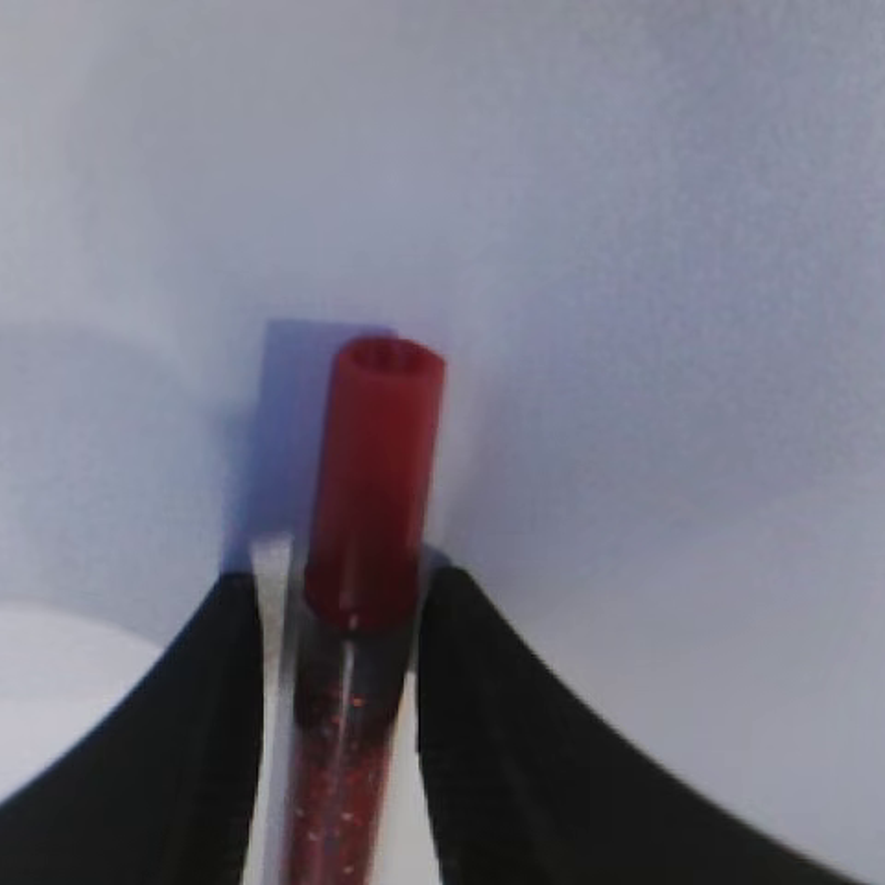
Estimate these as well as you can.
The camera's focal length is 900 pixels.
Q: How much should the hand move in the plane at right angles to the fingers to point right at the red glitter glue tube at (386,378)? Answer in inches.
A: Slide 0.2in to the right and 1.5in up.
